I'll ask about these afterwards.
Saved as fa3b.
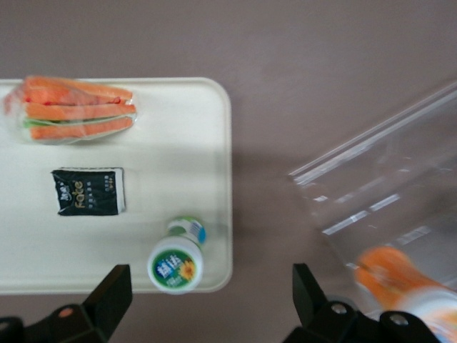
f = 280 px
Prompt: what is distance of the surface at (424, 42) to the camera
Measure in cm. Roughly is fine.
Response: 31 cm

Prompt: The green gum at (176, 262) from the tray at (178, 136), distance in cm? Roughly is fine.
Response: 14 cm

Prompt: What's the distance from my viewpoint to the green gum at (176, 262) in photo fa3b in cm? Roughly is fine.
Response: 27 cm

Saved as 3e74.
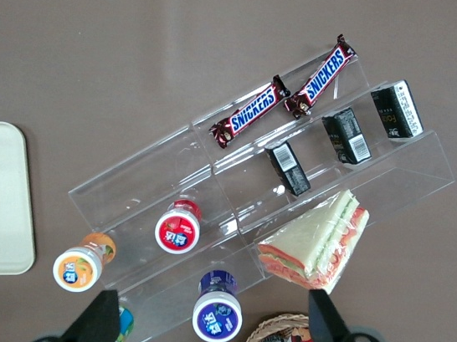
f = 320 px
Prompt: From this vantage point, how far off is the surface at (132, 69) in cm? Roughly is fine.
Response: 55 cm

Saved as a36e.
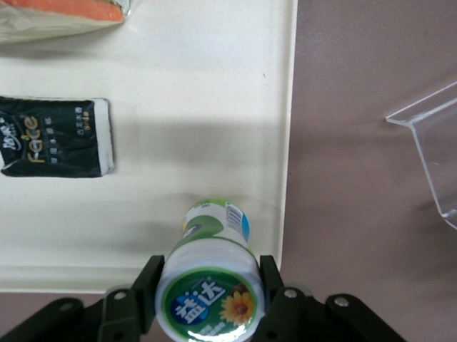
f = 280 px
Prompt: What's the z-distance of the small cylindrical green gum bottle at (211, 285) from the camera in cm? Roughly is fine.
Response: 13 cm

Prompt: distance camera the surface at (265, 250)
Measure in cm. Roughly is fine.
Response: 24 cm

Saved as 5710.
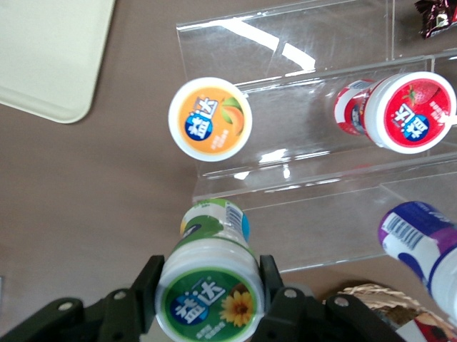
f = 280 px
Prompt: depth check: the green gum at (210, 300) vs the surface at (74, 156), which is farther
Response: the surface at (74, 156)

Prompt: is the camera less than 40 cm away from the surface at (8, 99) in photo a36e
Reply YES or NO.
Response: YES

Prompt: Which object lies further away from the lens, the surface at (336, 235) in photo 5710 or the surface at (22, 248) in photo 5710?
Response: the surface at (22, 248) in photo 5710

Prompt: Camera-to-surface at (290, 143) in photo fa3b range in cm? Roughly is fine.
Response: 33 cm

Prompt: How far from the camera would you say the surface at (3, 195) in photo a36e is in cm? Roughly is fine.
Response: 23 cm

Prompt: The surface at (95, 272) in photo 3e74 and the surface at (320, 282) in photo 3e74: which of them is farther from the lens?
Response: the surface at (95, 272) in photo 3e74

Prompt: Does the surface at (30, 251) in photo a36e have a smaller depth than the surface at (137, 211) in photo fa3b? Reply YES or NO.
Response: YES

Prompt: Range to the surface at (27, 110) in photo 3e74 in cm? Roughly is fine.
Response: 55 cm

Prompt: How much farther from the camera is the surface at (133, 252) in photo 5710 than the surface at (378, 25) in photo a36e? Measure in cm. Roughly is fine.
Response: 20 cm

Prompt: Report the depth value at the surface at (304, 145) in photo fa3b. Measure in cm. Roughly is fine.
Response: 34 cm

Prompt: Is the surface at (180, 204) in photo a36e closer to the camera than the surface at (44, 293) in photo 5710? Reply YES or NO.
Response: YES

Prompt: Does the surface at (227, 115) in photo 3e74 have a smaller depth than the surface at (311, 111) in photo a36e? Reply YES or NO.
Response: NO

